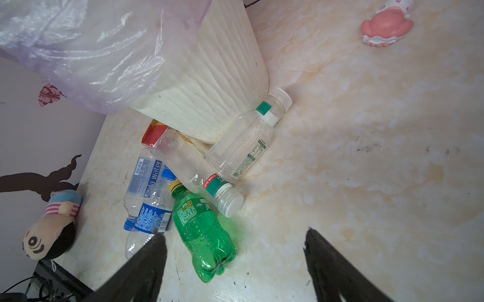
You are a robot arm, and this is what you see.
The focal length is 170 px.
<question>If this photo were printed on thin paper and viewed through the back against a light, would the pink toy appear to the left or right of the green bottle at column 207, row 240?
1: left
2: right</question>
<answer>1</answer>
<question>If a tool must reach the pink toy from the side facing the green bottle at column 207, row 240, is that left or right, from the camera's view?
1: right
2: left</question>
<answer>2</answer>
